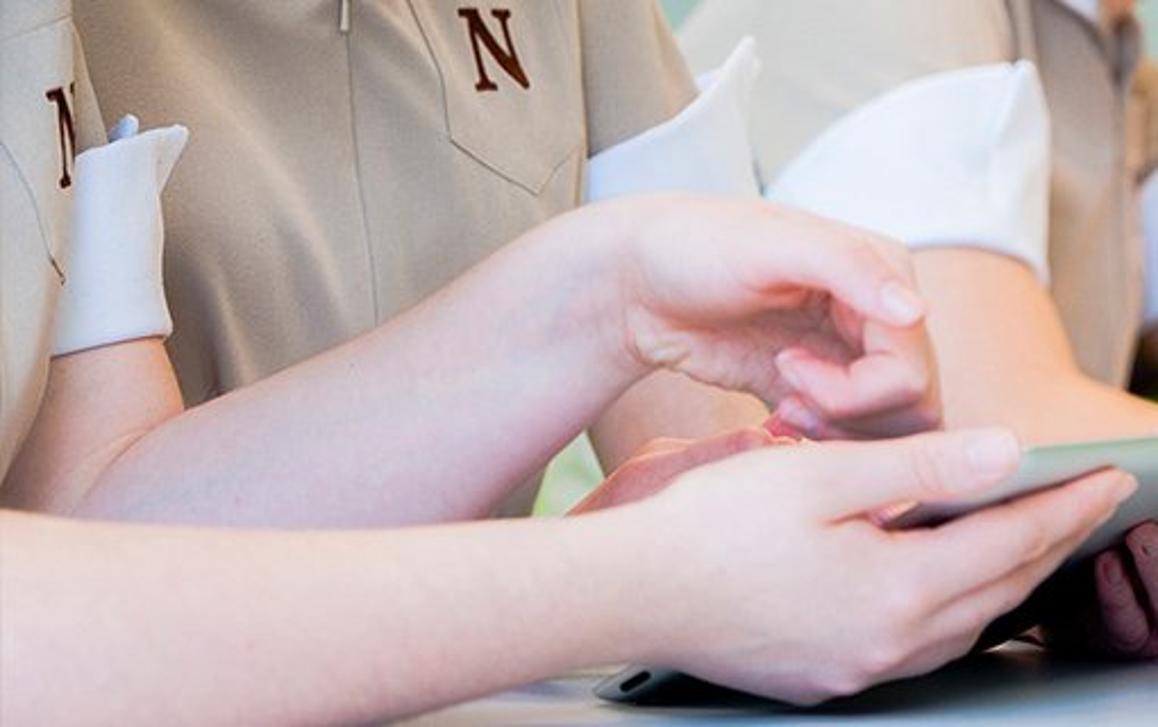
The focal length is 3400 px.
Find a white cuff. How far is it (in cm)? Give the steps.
Position in the image: (938, 164)
Opposite edges: (770, 185), (1047, 157)
Size in the image = √((1047 - 770)² + (185 - 157)²) = 278 px
Real size ≈ 14.0 cm
Distance from the camera = focal length · real size / size in the image = 3400 · 14.0 / 278 = 171.2 cm
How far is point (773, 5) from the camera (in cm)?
190.9
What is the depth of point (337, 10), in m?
1.365
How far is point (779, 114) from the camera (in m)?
1.850
